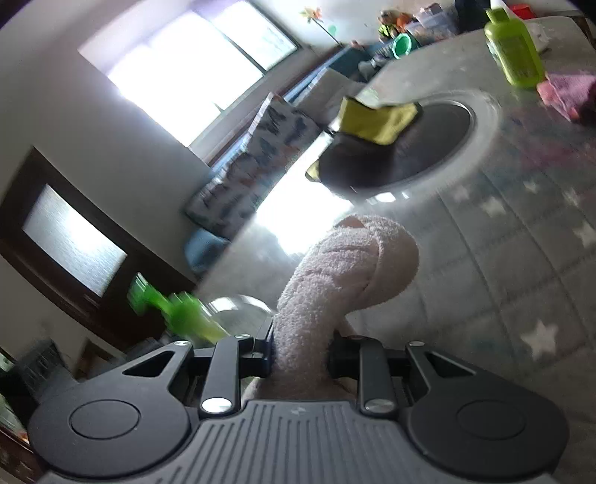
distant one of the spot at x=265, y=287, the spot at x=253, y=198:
The spot at x=253, y=198.
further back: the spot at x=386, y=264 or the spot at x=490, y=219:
The spot at x=490, y=219.
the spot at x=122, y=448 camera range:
1.5in.
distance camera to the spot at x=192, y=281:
79.4in.
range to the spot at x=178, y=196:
74.1in.
